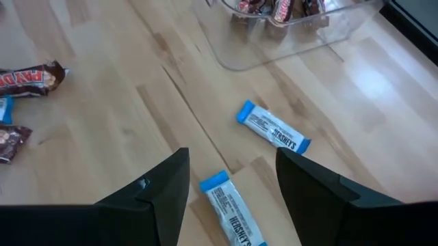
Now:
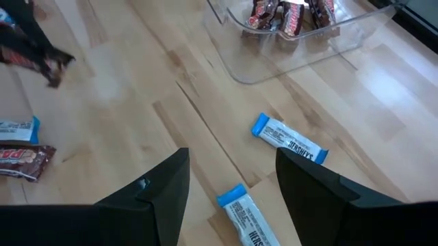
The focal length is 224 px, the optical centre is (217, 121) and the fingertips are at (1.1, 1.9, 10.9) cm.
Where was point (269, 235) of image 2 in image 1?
[249, 220]
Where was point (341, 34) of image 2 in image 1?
[330, 25]
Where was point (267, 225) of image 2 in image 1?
[248, 211]
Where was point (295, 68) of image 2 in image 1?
[283, 57]
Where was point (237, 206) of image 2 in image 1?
[219, 192]
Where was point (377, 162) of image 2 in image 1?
[357, 152]
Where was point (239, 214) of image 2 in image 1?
[221, 199]
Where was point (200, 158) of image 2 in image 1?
[184, 143]
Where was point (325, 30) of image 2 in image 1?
[314, 18]
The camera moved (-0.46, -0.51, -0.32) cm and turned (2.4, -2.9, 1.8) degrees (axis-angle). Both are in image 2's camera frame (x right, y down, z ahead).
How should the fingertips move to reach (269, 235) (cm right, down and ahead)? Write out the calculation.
Match in image 1: (249, 220)
Lens distortion: small
Without the rotation = (249, 220) rotated by (-2.4, 2.9, -1.8) degrees = (265, 231)
Shift in x = 265 − 269 = -4 px, too small to triangulate
Depth by eye ≈ 22.2 cm
Right of the camera = (x − centre x) × depth ÷ focal length = (269 − 217) × 22.2 ÷ 224 = 5.2 cm
Down from the camera = (y − centre y) × depth ÷ focal length = (235 − 121) × 22.2 ÷ 224 = 11.3 cm
From the fingertips = (right, down, depth) − fingertips = (5.2, 11.3, 22.2) − (1.1, 1.9, 10.9) = (4.1, 9.4, 11.3) cm
Is that point where the fingertips would close? no
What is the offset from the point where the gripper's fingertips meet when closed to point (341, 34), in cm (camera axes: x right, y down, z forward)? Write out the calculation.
Match in image 1: (330, 25)
Lens distortion: small
Without the rotation = (330, 25) rotated by (-2.4, 2.9, -1.8) degrees = (339, 30)
Shift in y = 30 − 34 = -4 px, too small to triangulate
Depth by eye ≈ 28.6 cm
Right of the camera ≈ 16.1 cm
Down from the camera ≈ -11.3 cm
From the fingertips = (right, down, depth) − fingertips = (16.1, -11.3, 28.6) − (1.1, 1.9, 10.9) = (15.0, -13.2, 17.7) cm
Is that point where the fingertips would close? no
